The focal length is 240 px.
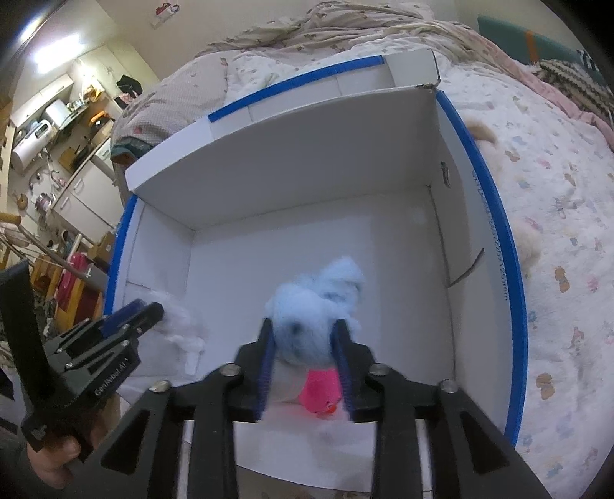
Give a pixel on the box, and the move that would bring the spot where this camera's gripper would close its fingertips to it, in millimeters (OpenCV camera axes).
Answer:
(292, 154), offset (-12, -134, 60)

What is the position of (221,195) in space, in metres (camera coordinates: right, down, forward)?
(-0.095, -0.080, 0.248)

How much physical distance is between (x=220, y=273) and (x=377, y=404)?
0.26 metres

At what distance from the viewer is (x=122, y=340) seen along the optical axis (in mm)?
132

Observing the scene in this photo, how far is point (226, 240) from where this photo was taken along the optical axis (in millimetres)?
296

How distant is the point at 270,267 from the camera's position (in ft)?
0.84

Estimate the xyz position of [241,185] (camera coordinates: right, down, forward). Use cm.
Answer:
(-6.6, -8.5, 23.0)

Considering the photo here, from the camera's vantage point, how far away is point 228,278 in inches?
10.85

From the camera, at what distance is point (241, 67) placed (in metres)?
0.66

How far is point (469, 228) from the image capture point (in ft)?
0.41

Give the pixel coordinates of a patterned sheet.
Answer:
[557, 192]

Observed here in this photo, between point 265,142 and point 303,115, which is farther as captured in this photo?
point 265,142

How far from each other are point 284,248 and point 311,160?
0.10 metres

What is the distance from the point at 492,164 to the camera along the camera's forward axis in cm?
20.2

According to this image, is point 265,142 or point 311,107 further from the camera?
point 265,142

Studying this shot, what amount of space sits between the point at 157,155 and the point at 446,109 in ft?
1.13

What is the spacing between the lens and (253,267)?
0.27 metres

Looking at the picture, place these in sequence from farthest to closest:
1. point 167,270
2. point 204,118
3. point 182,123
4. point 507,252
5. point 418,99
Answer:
1. point 182,123
2. point 204,118
3. point 167,270
4. point 418,99
5. point 507,252

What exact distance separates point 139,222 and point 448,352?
357mm
